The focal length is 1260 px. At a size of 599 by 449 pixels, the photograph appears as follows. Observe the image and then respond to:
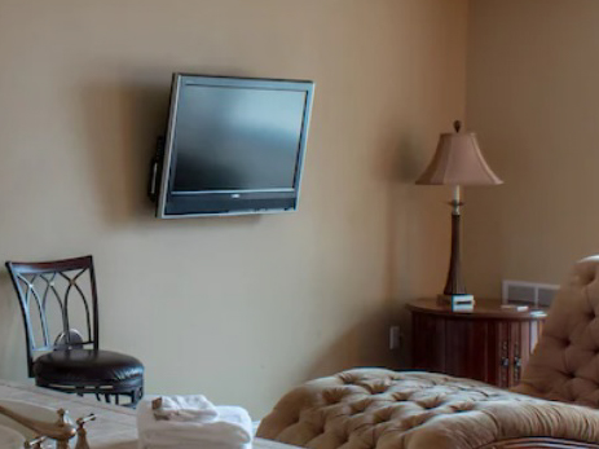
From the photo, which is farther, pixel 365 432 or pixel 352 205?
pixel 352 205

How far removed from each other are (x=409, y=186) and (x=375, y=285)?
0.58 m

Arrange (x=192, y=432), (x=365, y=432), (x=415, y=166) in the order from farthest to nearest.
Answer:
(x=415, y=166) > (x=365, y=432) > (x=192, y=432)

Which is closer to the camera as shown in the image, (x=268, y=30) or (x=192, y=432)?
(x=192, y=432)

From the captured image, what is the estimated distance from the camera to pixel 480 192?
7078 mm

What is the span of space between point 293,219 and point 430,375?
4.32ft

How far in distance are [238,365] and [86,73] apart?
1603 millimetres

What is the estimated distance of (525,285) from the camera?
6849 mm

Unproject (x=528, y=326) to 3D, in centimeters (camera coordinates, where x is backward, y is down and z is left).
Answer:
(-626, 49, -110)

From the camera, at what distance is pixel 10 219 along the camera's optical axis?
16.1 ft

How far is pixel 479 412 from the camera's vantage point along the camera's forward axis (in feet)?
14.1

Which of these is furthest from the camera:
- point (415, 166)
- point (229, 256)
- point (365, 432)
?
point (415, 166)

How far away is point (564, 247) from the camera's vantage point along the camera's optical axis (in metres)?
6.71

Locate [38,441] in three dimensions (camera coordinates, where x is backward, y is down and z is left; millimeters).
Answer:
(-3259, 568, 681)

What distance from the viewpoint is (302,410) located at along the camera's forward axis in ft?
15.3

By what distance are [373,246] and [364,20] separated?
1174mm

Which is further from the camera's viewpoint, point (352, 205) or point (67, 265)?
point (352, 205)

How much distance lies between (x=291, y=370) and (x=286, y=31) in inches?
64.9

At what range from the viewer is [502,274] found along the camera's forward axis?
6.99m

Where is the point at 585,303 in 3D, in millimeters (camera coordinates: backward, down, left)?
(-5286, 318, -1153)

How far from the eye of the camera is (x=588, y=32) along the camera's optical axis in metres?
6.59

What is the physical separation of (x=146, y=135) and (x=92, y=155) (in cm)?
31

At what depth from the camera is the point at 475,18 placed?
7101 mm
